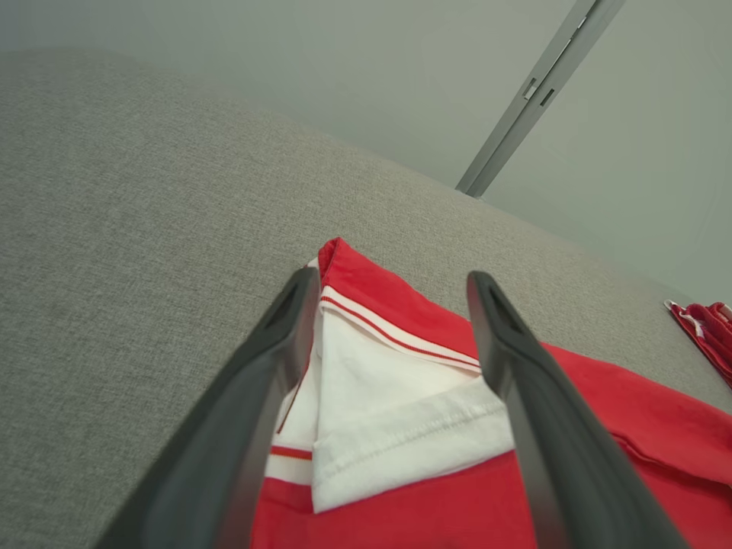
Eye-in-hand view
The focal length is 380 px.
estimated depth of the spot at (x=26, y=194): 20.2 cm.
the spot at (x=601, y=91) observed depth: 63.8 cm.
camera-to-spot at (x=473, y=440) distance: 19.8 cm.
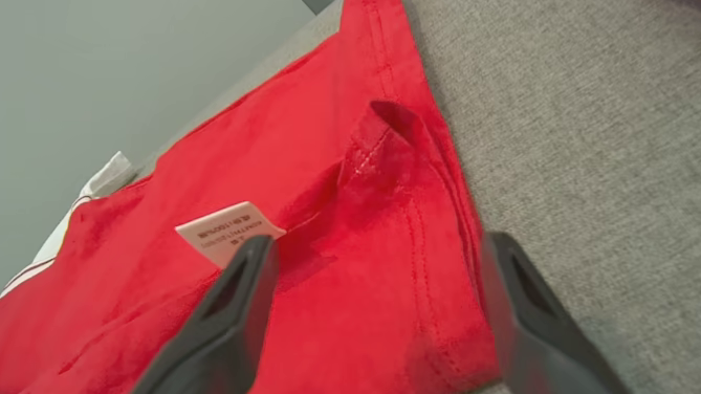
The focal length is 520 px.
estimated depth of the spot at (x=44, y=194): 72.8 cm.
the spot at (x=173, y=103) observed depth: 66.8 cm.
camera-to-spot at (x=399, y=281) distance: 15.1 cm.
